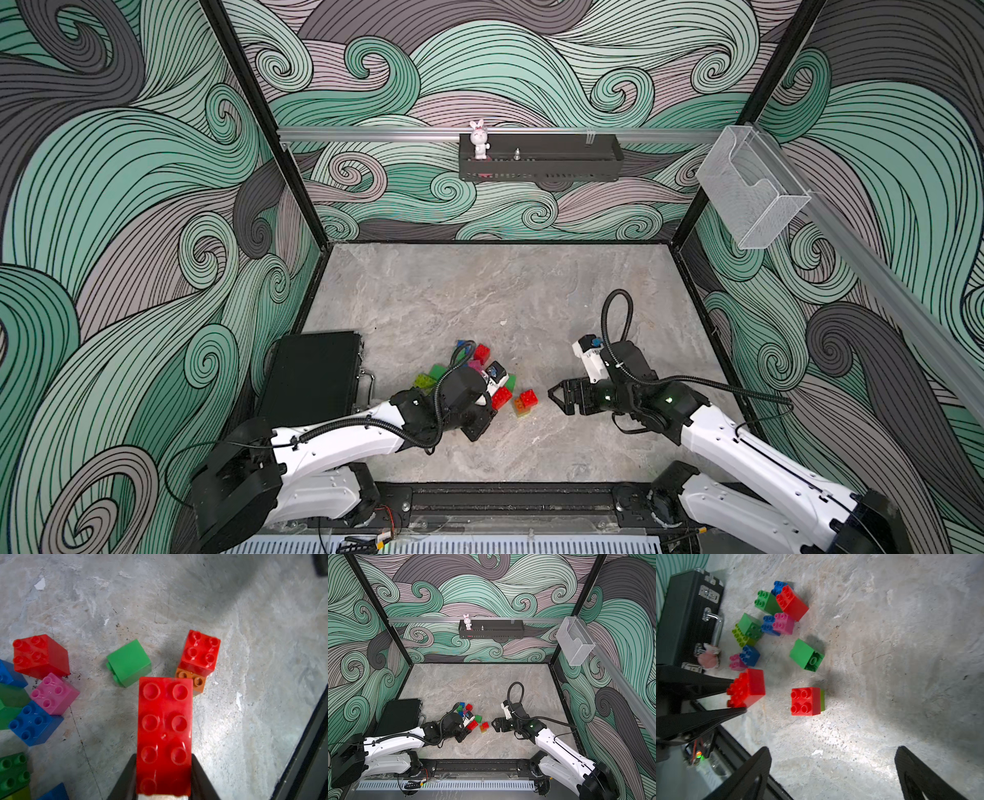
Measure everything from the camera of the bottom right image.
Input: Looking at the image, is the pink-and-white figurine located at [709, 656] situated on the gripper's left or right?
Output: Going by the photo, left.
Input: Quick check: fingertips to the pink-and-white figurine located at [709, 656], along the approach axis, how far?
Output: Estimated 275 mm.
